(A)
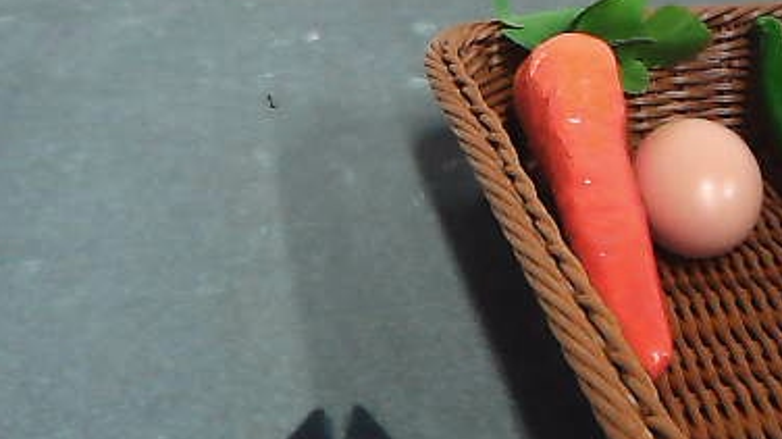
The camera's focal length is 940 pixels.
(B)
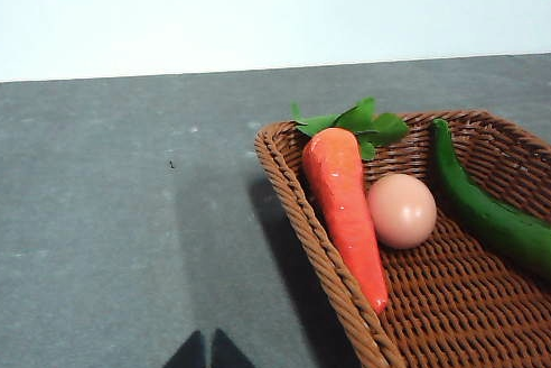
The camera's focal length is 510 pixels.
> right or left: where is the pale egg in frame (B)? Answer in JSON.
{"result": "right"}
